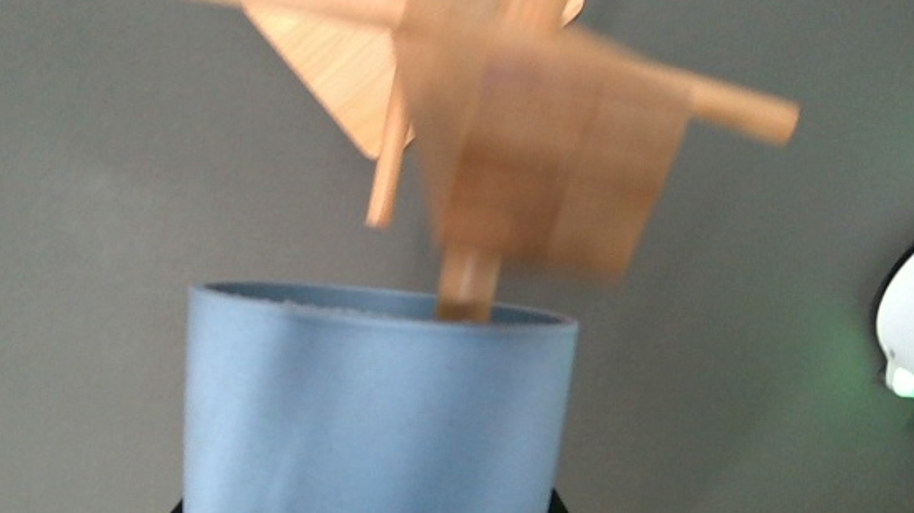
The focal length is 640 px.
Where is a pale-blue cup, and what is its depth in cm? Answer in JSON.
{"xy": [371, 441], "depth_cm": 9.5}
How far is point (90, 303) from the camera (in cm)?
46.9
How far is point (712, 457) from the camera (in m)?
0.57
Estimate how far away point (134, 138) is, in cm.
40.8
